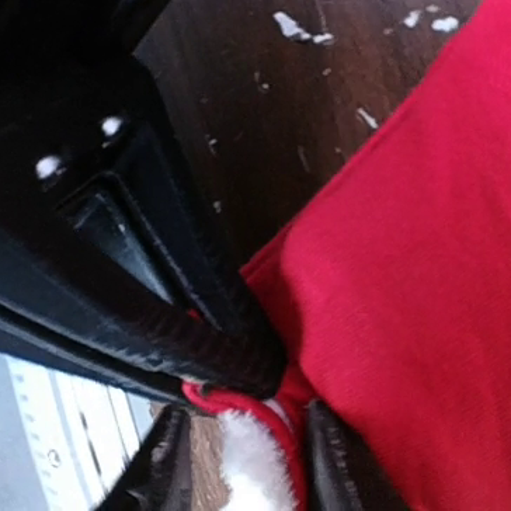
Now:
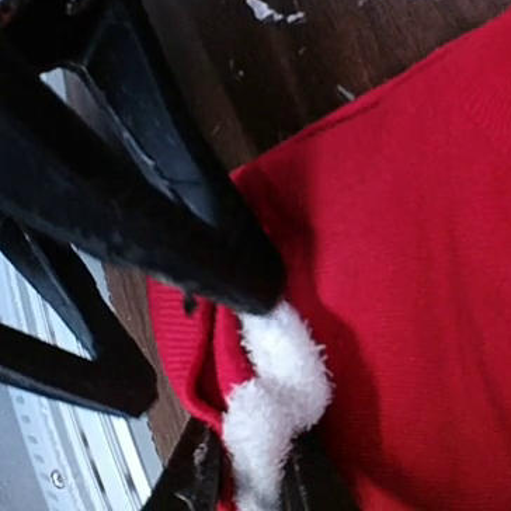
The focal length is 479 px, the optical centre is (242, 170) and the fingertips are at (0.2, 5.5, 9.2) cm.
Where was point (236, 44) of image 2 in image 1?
[262, 57]
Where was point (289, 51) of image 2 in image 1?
[315, 70]
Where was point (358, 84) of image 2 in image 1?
[379, 111]
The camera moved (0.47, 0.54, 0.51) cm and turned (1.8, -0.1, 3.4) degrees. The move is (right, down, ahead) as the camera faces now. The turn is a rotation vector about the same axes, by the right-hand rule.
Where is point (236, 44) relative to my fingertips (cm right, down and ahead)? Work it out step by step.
Same point in image 1: (262, 57)
Lens distortion: small
Corrected for the turn = (262, 57) rotated by (-1.8, 0.1, -3.4) degrees = (256, 72)
Shift in y = 72 - 44 = 28 px
Pixels from centre = 72 - 170 = -98 px
Depth = (focal length × move down - pixels from centre × move ahead) / shift = (479 × 0.54 - (-98) × 0.51) / 28 = (258.66 - (-49.98)) / 28 = 308.64 / 28 = 11.0 cm
Right of the camera = (x - centre x) × depth / focal length = (236 - 242) × 11.0 / 479 = -0.1 cm
Down from the camera = (y - centre y) × depth / focal length = (44 - 170) × 11.0 / 479 = -2.9 cm
From the fingertips = (right, down, depth) - fingertips = (-0.1, -2.9, 11.0) - (0.2, 5.5, 9.2) = (-0.3, -8.4, 1.8) cm
Would closing now pinch that exact spot? no
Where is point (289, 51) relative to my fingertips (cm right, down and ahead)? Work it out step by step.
Same point in image 1: (315, 70)
Lens distortion: small
Corrected for the turn = (315, 70) rotated by (-1.8, 0.1, -3.4) degrees = (310, 81)
Shift in y = 81 - 51 = 30 px
Pixels from centre = 81 - 170 = -89 px
Depth = (focal length × move down - pixels from centre × move ahead) / shift = (479 × 0.54 - (-89) × 0.51) / 30 = (258.66 - (-45.39)) / 30 = 304.05 / 30 = 10.1 cm
Right of the camera = (x - centre x) × depth / focal length = (289 - 242) × 10.1 / 479 = 1.0 cm
Down from the camera = (y - centre y) × depth / focal length = (51 - 170) × 10.1 / 479 = -2.5 cm
From the fingertips = (right, down, depth) - fingertips = (1.0, -2.5, 10.1) - (0.2, 5.5, 9.2) = (0.8, -8.0, 0.9) cm
Would closing now pinch that exact spot? no
